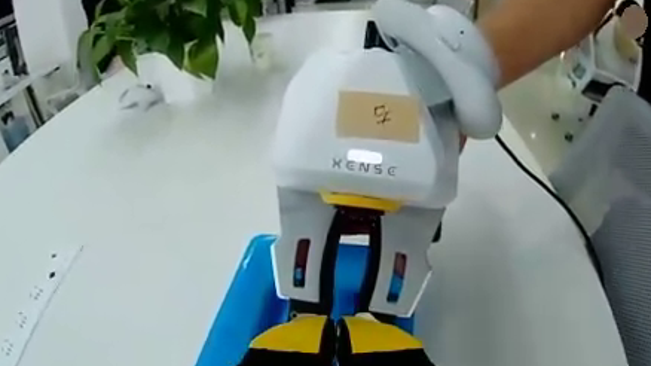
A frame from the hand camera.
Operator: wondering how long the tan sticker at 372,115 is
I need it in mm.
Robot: 26 mm
